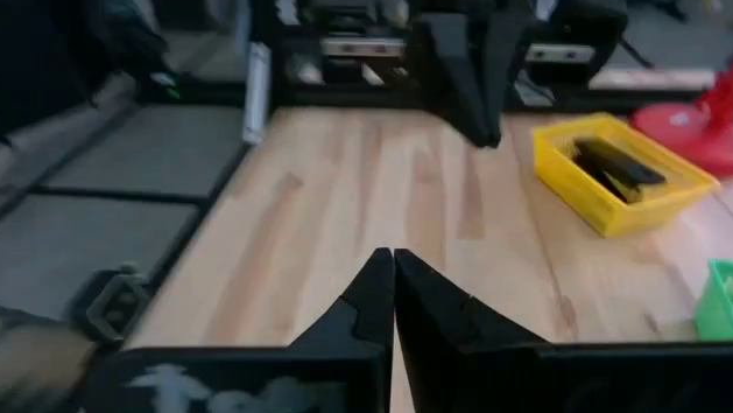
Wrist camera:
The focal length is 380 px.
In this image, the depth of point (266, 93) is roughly 588 millimeters.
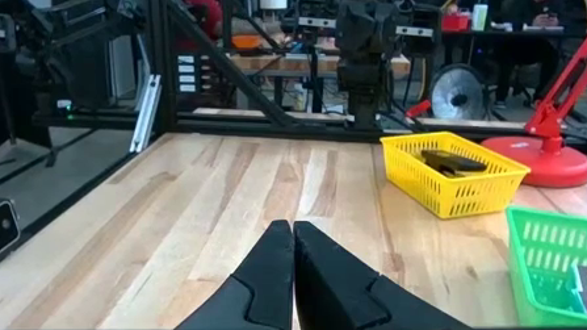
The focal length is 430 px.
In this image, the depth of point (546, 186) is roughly 599 millimeters.
